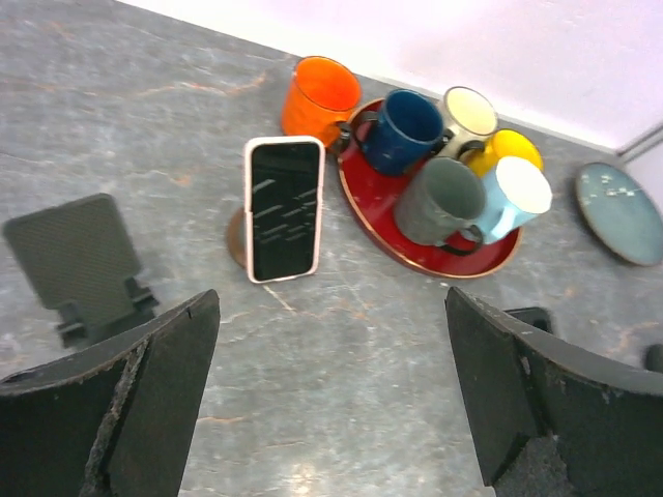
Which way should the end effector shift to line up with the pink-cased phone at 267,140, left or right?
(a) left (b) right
a
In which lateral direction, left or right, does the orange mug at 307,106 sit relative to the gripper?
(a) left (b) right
a
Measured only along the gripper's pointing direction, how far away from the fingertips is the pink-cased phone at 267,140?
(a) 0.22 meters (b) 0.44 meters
a
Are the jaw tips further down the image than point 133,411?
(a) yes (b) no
b
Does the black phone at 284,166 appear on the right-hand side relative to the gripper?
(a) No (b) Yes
a
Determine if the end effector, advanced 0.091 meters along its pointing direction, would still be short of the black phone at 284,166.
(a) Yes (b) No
a
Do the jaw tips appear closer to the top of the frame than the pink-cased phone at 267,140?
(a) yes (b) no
b
